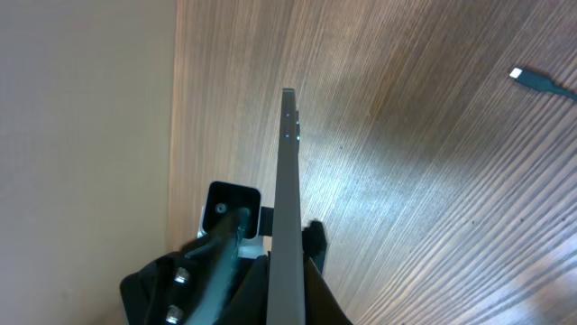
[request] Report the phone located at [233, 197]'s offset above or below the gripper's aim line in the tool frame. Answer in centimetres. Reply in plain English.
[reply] You'd move 4.9 centimeters down.
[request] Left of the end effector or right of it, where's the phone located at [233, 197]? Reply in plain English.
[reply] Easy: left.
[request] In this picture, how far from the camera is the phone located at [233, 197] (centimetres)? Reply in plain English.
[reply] Depth: 22.9 centimeters.
